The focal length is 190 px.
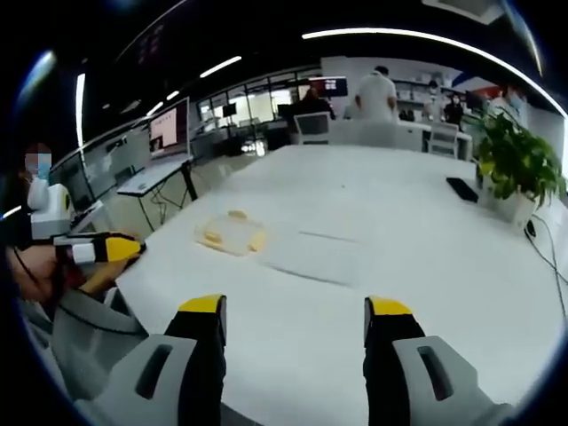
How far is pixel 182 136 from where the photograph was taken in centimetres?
58.8

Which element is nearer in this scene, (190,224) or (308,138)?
(190,224)

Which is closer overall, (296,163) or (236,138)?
(296,163)

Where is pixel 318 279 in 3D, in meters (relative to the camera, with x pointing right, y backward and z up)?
(0.043, -0.291, -0.102)

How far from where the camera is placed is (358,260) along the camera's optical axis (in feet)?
1.015

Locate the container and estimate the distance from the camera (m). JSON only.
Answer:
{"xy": [232, 235], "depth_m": 0.419}

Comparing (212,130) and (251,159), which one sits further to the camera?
(212,130)

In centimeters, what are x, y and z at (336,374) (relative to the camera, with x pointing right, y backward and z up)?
(5.3, -15.8, -18.6)

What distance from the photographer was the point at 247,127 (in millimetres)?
4774

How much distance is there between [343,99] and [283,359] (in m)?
3.916

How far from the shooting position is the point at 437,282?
0.228 meters

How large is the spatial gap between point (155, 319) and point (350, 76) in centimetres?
598.6

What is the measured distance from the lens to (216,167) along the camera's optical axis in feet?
13.259

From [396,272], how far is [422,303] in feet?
0.242

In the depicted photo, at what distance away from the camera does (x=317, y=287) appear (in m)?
0.277

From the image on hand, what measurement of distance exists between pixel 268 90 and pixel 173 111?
546.0 cm

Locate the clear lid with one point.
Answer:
(324,253)

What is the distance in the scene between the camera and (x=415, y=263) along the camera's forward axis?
0.276 meters

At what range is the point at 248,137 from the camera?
15.890 feet
